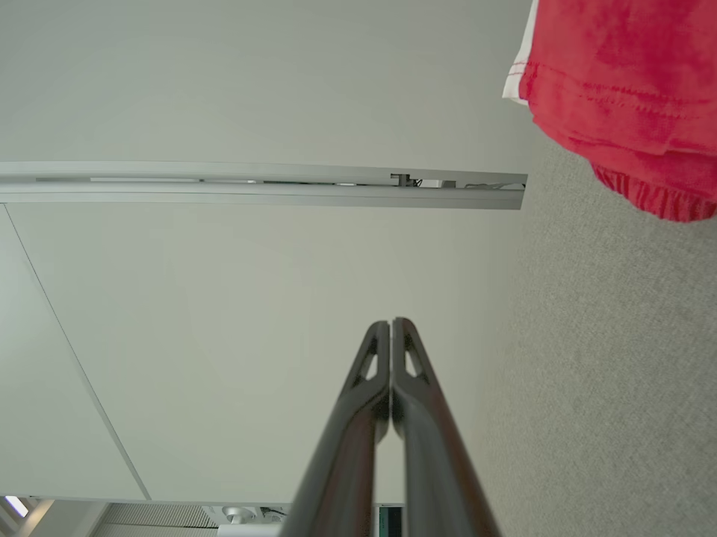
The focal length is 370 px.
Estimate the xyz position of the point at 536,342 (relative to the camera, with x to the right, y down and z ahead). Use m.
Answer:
(0.161, 0.067, 0.321)

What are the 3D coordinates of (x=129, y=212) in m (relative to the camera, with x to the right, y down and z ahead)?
(-0.447, -0.110, 0.747)

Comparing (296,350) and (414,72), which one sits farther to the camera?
(296,350)

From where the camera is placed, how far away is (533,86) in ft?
0.59

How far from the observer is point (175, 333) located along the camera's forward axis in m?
0.89

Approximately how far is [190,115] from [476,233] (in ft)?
1.84

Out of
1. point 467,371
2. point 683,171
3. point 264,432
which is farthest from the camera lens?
point 264,432

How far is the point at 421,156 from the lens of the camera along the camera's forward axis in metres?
0.66

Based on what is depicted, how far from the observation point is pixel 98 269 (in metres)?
0.83

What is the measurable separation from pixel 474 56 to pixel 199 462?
126.0 cm

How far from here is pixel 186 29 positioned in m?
0.59

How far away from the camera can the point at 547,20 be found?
15.8cm

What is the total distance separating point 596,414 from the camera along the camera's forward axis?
0.725ft

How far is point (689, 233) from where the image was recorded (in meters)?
0.15

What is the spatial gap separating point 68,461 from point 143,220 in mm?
958

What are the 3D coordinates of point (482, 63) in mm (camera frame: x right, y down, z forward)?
(198, -329, 570)

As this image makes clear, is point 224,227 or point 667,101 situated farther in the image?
point 224,227

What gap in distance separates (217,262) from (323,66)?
440mm

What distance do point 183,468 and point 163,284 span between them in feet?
2.15

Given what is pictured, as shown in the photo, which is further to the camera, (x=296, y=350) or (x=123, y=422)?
(x=123, y=422)

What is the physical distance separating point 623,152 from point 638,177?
12mm

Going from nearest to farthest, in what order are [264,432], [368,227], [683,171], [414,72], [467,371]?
[683,171] → [414,72] → [368,227] → [467,371] → [264,432]

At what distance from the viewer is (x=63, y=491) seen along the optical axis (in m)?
1.25
